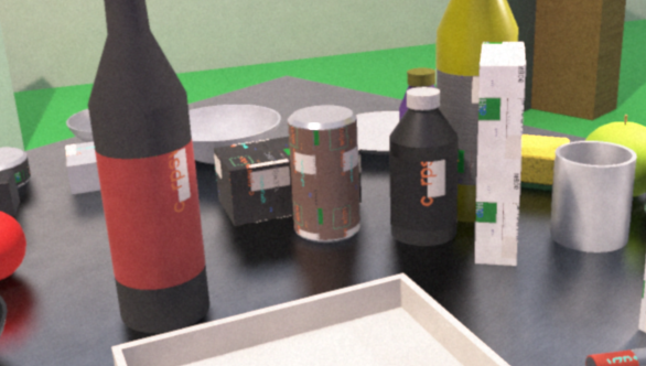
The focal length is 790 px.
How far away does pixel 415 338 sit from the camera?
0.610 m

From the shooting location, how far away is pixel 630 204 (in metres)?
0.732

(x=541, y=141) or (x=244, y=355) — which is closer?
(x=244, y=355)

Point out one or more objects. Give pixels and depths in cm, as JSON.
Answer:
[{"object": "can", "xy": [324, 173], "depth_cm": 74.2}, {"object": "mug", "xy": [592, 195], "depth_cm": 71.6}, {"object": "bottle", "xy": [423, 172], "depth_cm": 73.2}]

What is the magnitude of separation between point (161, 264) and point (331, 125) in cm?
21.1

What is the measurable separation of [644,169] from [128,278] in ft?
1.677

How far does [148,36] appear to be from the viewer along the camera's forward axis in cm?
57.5

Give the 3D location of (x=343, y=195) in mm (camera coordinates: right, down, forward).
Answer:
(19, 12, 756)

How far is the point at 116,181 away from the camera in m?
0.589

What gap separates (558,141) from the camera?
2.952ft

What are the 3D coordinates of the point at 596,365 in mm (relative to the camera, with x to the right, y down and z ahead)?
(184, 123, 551)

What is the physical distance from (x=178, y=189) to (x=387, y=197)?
12.76 inches

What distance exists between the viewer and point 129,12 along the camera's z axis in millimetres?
562

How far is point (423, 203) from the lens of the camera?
2.439ft

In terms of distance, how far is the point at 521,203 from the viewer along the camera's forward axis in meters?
0.842

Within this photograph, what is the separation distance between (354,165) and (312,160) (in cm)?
4.4
